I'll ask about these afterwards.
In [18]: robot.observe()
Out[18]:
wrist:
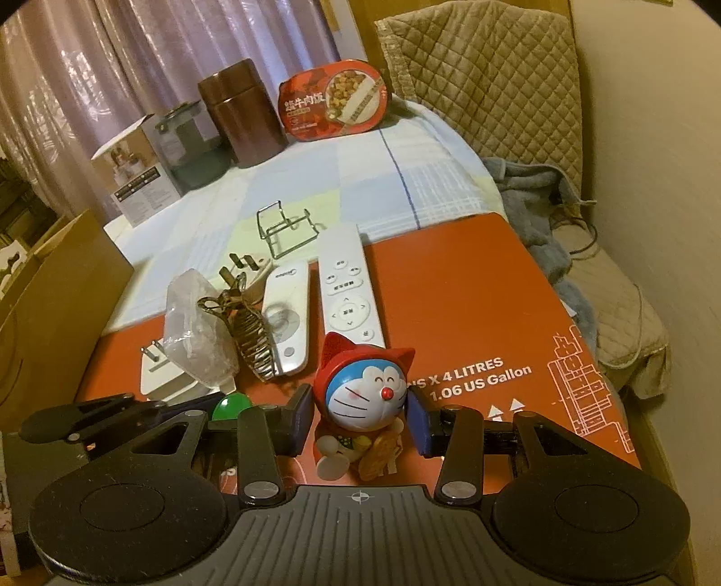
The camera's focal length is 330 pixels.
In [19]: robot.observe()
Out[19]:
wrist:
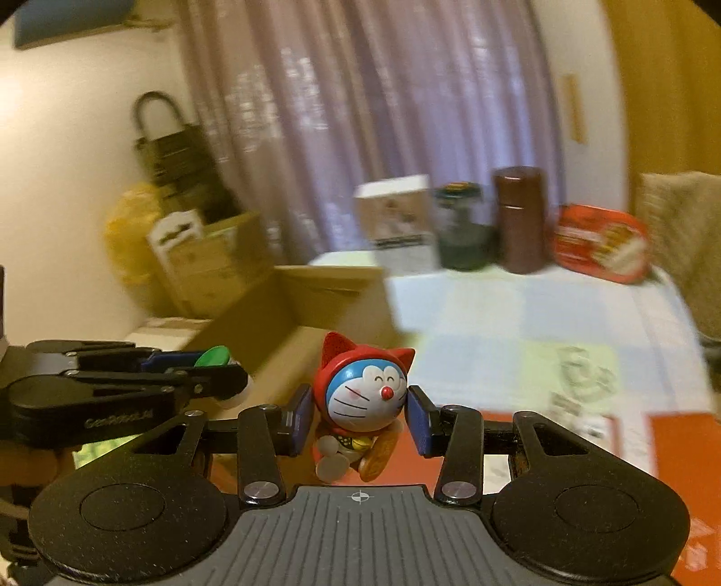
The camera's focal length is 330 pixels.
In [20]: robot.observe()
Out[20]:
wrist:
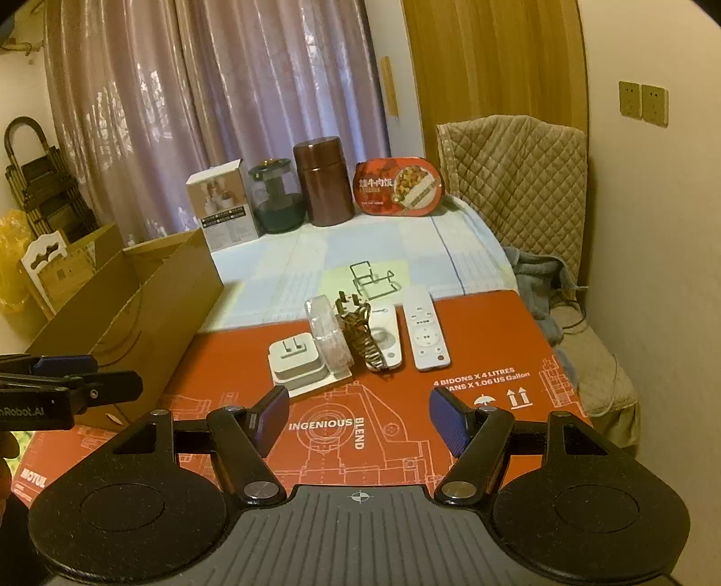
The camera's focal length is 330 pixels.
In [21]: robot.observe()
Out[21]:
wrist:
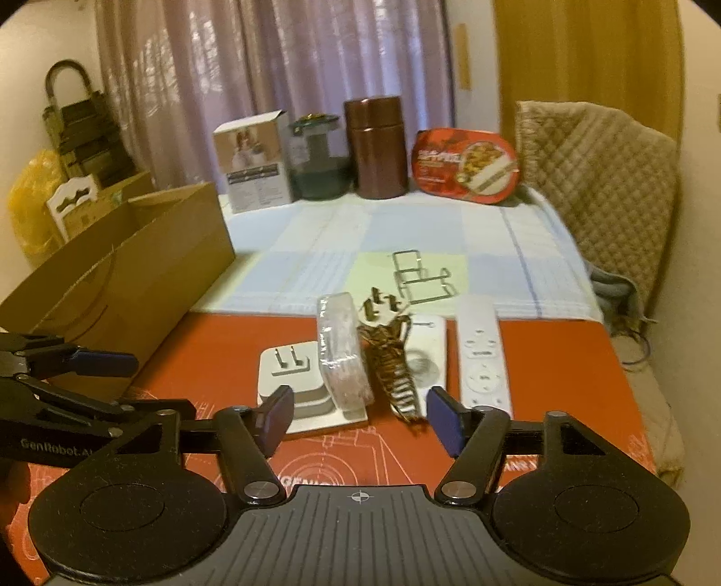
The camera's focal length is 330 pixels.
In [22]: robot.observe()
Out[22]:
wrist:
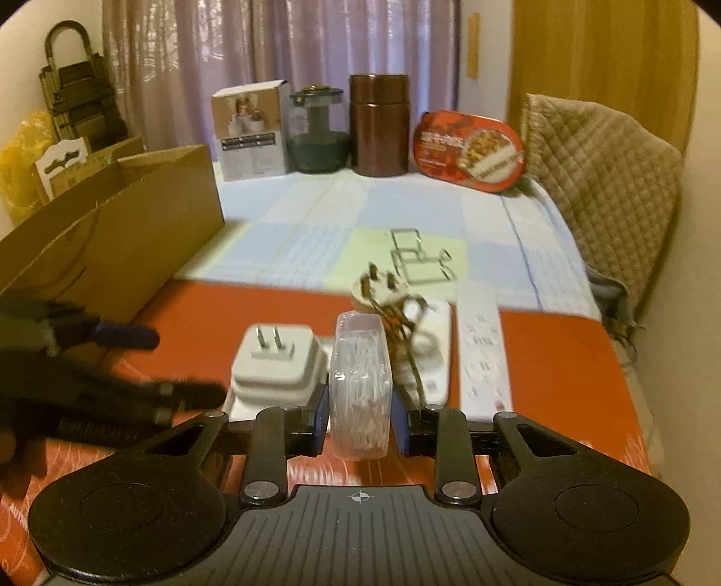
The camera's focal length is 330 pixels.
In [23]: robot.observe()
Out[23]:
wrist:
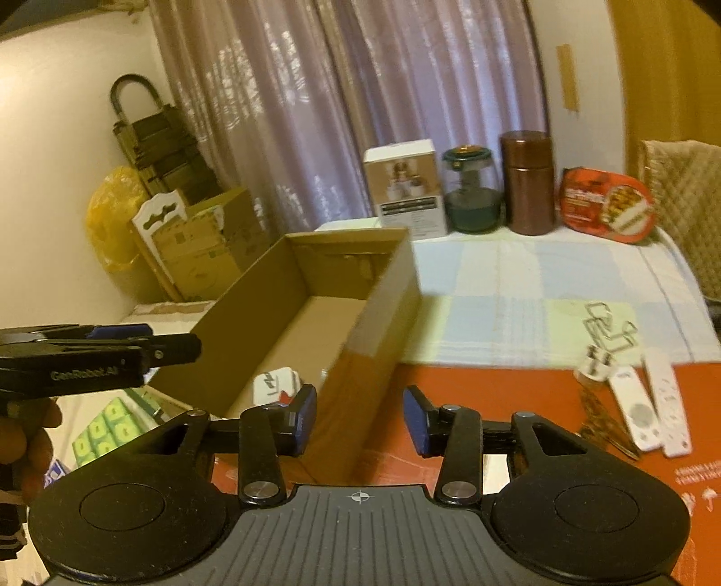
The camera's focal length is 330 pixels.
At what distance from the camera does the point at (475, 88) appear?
About 1.121 meters

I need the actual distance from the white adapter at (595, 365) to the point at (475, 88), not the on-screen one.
About 1.294 meters

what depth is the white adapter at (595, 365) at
About 0.322 meters

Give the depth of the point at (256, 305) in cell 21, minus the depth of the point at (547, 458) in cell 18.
0.334 meters

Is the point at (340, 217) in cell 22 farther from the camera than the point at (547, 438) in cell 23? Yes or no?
Yes

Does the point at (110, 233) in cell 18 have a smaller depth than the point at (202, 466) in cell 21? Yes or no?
No

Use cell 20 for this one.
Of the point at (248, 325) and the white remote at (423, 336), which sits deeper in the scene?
The point at (248, 325)

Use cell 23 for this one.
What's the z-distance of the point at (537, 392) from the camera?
About 0.344 meters

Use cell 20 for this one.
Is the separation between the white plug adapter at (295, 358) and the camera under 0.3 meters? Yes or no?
No

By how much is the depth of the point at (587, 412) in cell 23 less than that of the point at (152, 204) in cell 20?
1.286 meters

